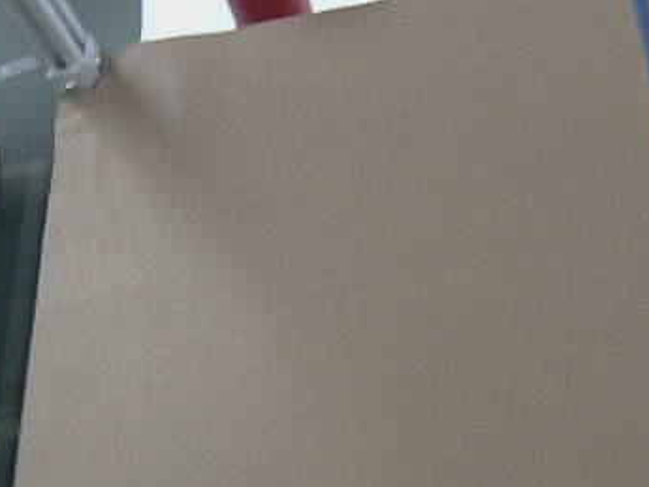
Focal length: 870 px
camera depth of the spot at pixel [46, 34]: 58 cm
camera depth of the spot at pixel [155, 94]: 61 cm
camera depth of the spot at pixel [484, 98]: 56 cm
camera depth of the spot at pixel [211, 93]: 60 cm
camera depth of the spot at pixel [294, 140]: 57 cm
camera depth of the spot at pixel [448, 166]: 54 cm
